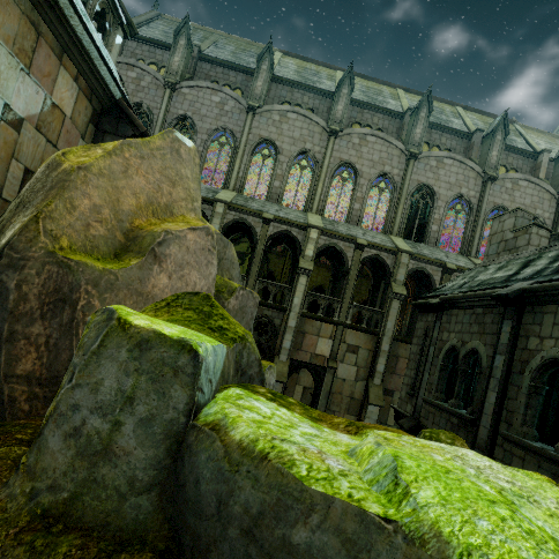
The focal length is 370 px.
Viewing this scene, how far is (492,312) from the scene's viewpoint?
10093 mm

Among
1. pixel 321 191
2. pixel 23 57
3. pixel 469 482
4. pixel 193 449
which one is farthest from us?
pixel 321 191

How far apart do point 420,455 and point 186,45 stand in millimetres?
31481

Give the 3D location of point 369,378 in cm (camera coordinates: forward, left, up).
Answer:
(2255, -554, -618)

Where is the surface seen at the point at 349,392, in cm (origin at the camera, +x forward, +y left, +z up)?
(2267, -436, -710)

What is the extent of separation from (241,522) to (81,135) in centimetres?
804

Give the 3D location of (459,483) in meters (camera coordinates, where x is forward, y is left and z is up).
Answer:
(1.56, -0.79, -0.89)

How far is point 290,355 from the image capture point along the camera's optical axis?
2231 cm

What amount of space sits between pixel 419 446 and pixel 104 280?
342 cm

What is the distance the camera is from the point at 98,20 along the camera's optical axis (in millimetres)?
9578

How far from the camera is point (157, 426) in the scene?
2079 millimetres

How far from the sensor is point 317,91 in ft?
103

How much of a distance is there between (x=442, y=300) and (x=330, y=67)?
105 ft

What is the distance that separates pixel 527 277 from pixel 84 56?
10910mm

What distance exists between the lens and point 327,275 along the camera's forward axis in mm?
43037

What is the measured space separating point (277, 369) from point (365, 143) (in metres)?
17.6

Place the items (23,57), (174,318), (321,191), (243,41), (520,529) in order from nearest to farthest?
(520,529) → (174,318) → (23,57) → (321,191) → (243,41)

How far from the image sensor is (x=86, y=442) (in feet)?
6.65

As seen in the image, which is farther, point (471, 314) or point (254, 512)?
point (471, 314)

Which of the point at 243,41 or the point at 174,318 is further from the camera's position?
the point at 243,41

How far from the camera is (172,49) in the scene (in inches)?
1069

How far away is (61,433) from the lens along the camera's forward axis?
2.09 metres

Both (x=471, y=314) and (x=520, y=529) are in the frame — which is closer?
(x=520, y=529)
